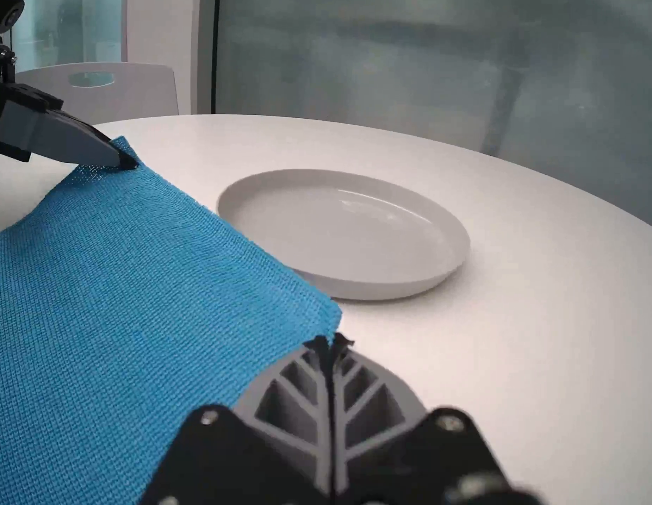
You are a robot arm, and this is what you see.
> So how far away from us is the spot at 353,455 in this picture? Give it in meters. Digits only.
0.066
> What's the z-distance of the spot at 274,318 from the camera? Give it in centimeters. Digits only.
14.6
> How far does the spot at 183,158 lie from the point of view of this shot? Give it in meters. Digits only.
0.374
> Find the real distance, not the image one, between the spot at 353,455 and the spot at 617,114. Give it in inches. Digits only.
32.1
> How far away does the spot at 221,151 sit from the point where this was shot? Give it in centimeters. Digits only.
41.3
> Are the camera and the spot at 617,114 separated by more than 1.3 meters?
No
